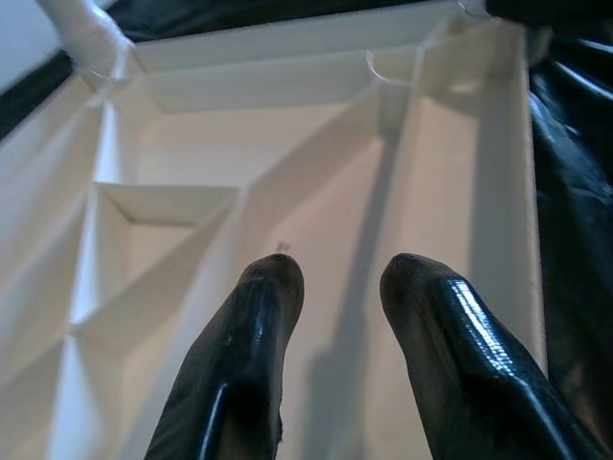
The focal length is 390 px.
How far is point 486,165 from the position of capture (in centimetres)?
16.9

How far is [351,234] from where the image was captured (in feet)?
0.533

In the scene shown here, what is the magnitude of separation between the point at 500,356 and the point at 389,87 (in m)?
0.157

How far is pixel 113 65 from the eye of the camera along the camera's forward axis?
10.67 inches

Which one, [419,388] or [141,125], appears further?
[141,125]

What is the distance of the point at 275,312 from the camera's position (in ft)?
0.243

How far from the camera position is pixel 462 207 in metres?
0.157

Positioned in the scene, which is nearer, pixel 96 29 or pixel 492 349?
pixel 492 349

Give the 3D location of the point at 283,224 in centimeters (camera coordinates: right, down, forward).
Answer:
(-1.1, -0.2, 17.4)

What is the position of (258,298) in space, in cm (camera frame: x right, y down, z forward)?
(-1.0, 1.3, 7.2)

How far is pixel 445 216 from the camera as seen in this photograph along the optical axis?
15.7cm

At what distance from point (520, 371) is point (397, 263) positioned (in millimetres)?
38

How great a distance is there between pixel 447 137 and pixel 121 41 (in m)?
0.239

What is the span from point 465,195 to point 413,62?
0.082 m

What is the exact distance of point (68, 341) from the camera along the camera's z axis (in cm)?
14.2

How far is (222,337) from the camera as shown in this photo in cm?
6.5

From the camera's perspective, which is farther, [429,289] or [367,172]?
[367,172]

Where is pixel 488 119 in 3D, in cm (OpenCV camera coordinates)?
(8.6, -5.3, 18.7)

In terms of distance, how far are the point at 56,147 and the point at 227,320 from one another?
0.758ft

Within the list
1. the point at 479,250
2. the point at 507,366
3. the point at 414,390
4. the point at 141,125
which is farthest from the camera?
the point at 141,125

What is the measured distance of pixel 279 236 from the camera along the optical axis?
6.71 inches

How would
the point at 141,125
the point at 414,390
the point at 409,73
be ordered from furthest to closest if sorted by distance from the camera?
the point at 141,125 > the point at 409,73 > the point at 414,390
